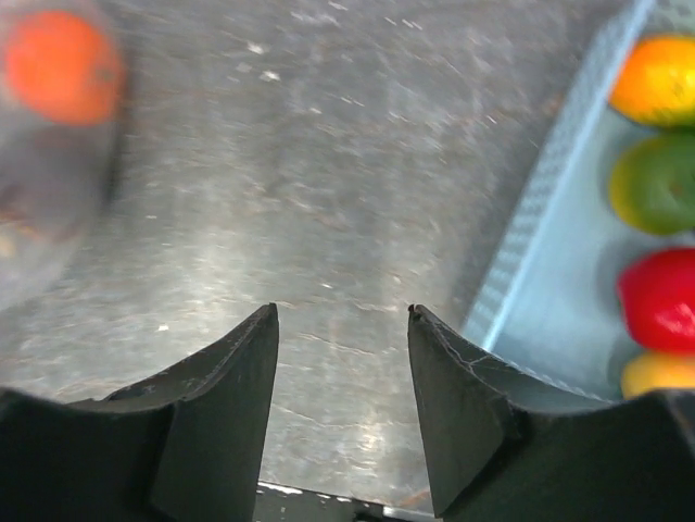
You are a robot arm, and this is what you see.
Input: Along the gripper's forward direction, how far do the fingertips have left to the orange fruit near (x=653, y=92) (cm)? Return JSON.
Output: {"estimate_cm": 19.1}
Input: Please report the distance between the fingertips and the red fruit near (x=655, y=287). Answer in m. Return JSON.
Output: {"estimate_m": 0.263}
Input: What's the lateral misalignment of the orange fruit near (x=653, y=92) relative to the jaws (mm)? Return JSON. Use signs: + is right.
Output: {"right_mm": 213}
